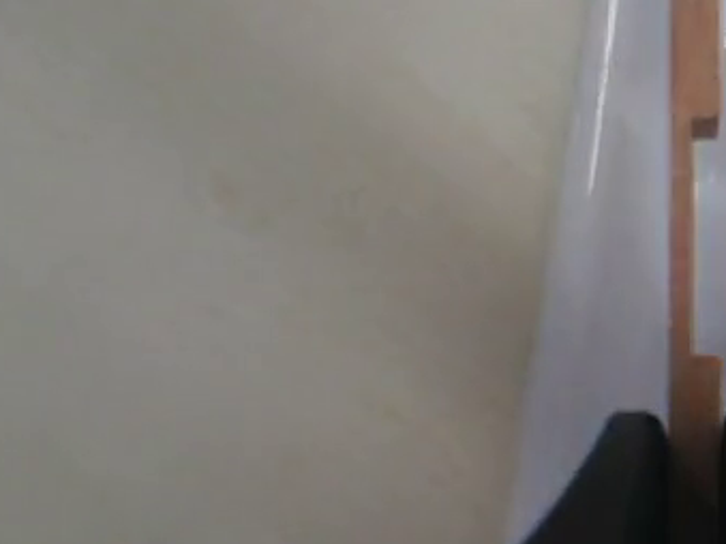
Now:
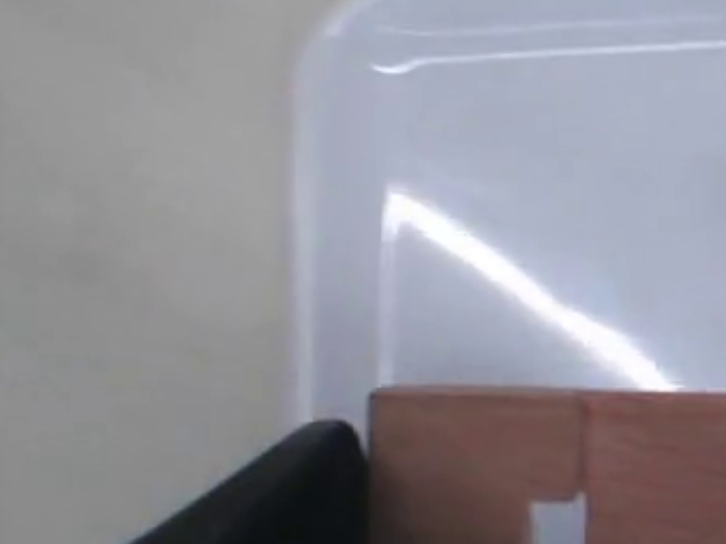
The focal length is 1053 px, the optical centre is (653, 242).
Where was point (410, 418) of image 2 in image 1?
moved
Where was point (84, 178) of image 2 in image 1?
out of view
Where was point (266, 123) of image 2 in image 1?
out of view
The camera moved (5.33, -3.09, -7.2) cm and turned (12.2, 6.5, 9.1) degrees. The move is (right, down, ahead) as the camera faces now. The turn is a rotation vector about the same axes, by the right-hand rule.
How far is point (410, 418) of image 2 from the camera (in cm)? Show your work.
In image 1: it moved, so can't triangulate
Estimated depth ≈ 12.5 cm
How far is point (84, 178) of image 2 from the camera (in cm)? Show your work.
In image 1: out of view, so can't triangulate
Estimated depth ≈ 26.0 cm
